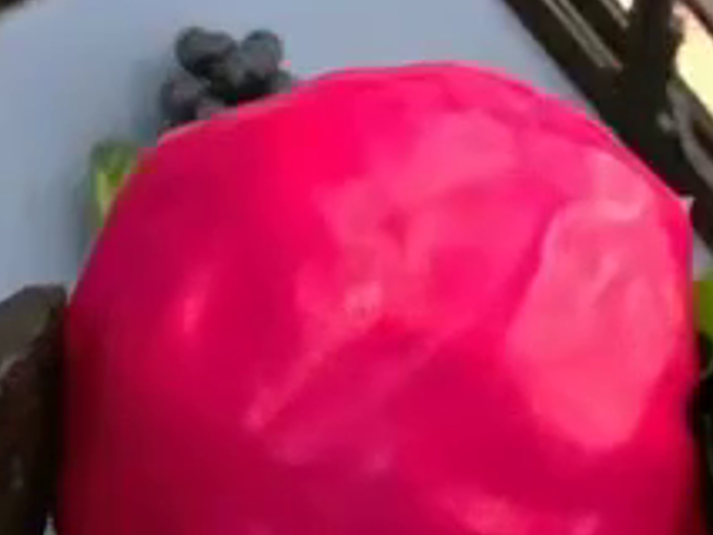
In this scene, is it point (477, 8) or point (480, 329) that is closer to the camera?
point (480, 329)

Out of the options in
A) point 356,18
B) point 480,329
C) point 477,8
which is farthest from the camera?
point 477,8

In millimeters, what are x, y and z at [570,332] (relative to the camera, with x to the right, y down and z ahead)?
(16, 5, 84)

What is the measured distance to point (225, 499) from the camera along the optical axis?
0.084m

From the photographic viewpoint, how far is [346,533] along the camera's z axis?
8.3cm

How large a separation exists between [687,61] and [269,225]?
64.5 centimetres

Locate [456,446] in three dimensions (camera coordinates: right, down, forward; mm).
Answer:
(7, 13, 83)

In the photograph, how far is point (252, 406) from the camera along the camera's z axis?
83mm

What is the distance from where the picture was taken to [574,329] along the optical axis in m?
0.085

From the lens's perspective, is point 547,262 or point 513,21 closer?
point 547,262

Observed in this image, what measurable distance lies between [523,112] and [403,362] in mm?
25

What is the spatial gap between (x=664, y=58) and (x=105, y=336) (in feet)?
1.792

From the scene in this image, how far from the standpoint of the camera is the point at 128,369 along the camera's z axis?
0.089m

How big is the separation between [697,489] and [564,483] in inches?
0.68

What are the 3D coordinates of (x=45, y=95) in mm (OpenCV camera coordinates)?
(-109, -60, 366)

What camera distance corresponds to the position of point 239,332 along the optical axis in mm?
85

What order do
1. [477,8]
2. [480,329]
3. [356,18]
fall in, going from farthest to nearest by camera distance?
[477,8]
[356,18]
[480,329]

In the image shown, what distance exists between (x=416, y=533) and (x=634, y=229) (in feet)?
0.095

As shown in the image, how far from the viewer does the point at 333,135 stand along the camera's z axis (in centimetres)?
8.8

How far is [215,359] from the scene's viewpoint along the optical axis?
0.085 meters

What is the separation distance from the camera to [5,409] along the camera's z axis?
0.083m

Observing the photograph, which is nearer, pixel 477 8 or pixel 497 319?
pixel 497 319

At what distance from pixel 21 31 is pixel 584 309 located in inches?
12.85
